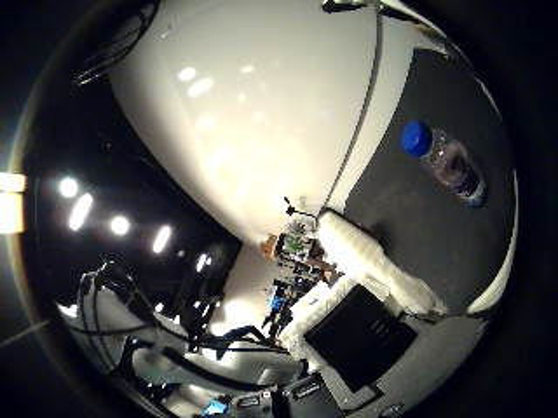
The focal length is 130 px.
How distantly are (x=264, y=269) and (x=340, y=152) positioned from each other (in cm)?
615.7

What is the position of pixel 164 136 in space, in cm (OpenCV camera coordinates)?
(-138.9, -86.2, 124.4)

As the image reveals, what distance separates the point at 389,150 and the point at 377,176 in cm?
14.5

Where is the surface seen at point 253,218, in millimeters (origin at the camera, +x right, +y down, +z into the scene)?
(-430, 249, 2553)

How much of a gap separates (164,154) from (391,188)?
8.617 feet

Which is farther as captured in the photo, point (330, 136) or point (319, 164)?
point (319, 164)

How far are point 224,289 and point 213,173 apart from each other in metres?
6.378

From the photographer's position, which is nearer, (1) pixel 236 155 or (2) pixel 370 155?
(2) pixel 370 155

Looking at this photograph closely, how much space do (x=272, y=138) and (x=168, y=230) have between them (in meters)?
3.050

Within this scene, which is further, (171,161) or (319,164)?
(171,161)

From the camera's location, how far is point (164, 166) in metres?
2.072

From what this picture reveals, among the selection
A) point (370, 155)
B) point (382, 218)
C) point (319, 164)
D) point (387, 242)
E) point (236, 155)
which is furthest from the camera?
point (236, 155)

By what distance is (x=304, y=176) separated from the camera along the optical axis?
3.560 ft

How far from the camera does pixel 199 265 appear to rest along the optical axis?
3.610m

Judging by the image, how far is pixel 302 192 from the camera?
4.198ft

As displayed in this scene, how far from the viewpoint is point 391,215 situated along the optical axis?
0.374 metres

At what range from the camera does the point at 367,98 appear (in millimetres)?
433

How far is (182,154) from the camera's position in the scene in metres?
1.469

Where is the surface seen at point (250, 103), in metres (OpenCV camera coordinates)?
(-0.154, -0.607, 0.672)

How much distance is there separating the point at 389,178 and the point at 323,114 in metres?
0.452

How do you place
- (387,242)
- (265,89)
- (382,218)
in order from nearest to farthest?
1. (387,242)
2. (382,218)
3. (265,89)

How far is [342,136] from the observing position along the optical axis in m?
0.659

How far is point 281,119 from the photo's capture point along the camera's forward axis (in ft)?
2.334
